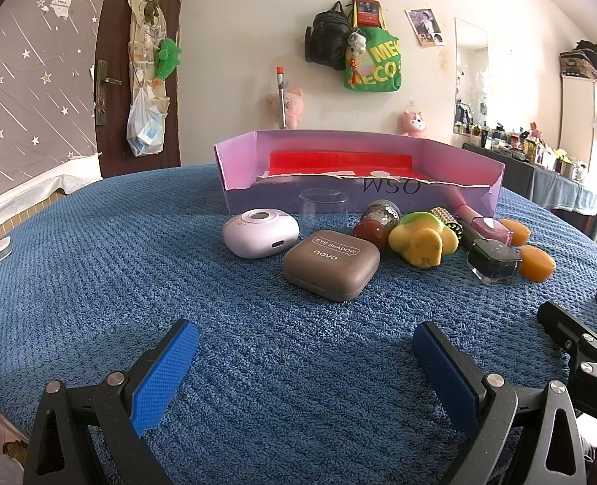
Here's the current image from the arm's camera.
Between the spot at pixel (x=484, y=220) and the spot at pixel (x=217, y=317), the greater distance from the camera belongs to the spot at pixel (x=484, y=220).
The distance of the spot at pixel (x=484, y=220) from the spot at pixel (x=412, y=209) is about 8 centimetres.
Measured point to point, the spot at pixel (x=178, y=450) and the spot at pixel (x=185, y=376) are 3 centimetres apart.
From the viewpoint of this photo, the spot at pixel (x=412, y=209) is 25 centimetres away.
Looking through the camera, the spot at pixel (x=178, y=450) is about 6 centimetres away.
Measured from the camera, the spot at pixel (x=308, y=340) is 11 centimetres away.
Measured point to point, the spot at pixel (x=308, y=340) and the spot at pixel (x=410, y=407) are 5 centimetres apart.
